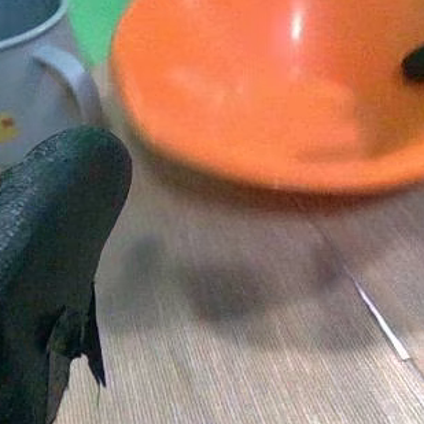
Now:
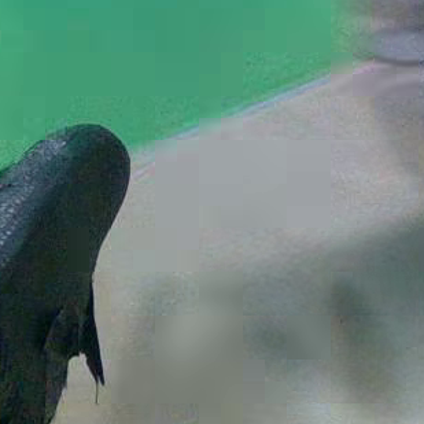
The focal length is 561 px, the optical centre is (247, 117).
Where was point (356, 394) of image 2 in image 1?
out of view
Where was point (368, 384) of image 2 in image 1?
out of view
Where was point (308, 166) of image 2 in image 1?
hidden
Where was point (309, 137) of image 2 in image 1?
hidden
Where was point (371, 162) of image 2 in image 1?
out of view
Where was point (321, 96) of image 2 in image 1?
out of view
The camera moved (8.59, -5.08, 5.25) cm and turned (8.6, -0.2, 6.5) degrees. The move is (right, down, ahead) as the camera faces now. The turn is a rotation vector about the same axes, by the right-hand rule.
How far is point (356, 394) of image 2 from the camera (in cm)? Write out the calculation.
Match in image 1: out of view, so can't triangulate
Depth by eye ≈ 22.2 cm
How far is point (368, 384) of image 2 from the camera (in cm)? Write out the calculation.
Match in image 1: out of view, so can't triangulate
Depth by eye ≈ 22.4 cm
